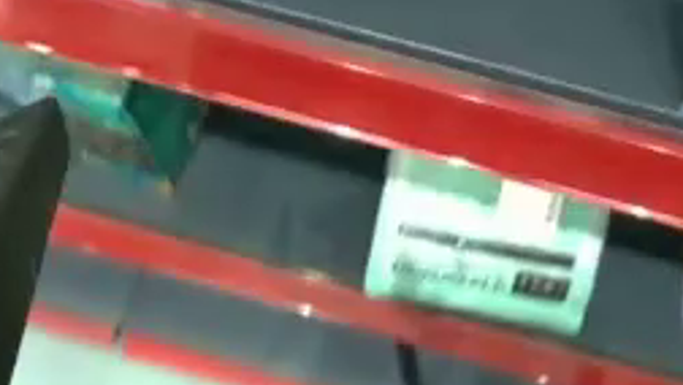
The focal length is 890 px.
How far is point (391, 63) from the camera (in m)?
0.35
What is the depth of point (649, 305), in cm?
73.3
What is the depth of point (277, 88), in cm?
37.1
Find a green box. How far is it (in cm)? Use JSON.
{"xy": [486, 239], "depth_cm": 68.9}
